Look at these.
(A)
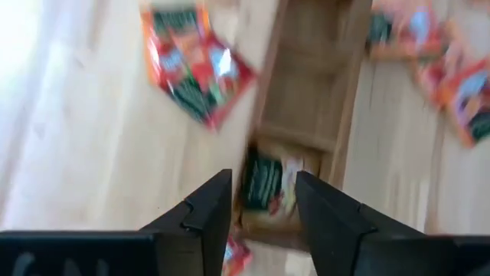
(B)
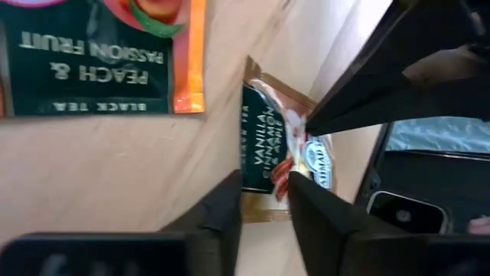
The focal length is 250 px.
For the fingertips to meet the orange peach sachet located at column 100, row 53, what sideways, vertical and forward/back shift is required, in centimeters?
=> Left: 4.9 centimetres, up: 5.5 centimetres and back: 2.8 centimetres.
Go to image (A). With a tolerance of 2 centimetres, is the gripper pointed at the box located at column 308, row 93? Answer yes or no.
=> No.
